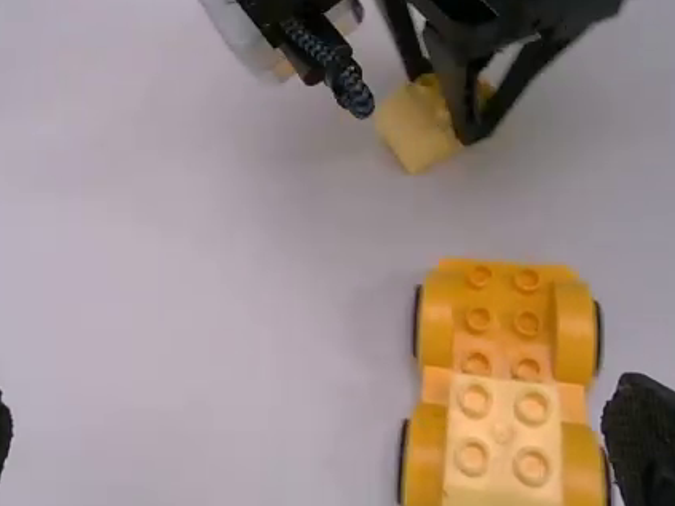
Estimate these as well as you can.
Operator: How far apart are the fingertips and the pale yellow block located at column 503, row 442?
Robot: 10.5 cm.
